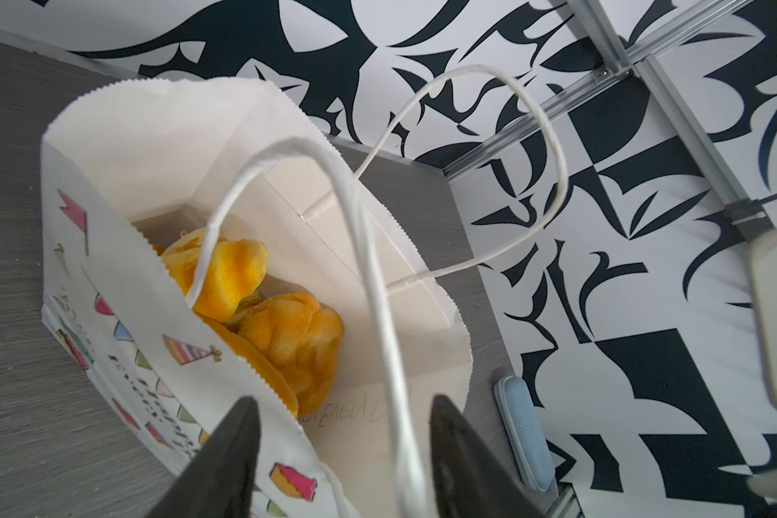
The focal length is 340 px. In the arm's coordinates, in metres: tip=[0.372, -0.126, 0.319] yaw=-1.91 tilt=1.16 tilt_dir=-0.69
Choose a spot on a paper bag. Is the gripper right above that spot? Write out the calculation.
Paper bag: pixel (98, 303)
Where the gripper would land: (125, 454)
Error right in the picture ≈ -0.062 m
Error up in the picture ≈ 0.049 m
Picture right, in the arm's axes = (cos(yaw), sin(yaw)) = (cos(-1.91), sin(-1.91)) = (-0.333, -0.943)
Picture up, in the arm's axes = (-sin(yaw), cos(yaw)) = (0.943, -0.333)
Move = error right × picture right + error up × picture up = -0.062 × (-0.333, -0.943) + 0.049 × (0.943, -0.333) = (0.067, 0.042) m
New position = tip + move = (0.372, -0.126) + (0.067, 0.042) = (0.439, -0.084) m
Distance to move = √(0.067² + 0.042²) = 0.079 m
Lined up (within 0.02 m)? 0.079 ≥ 0.02, so no
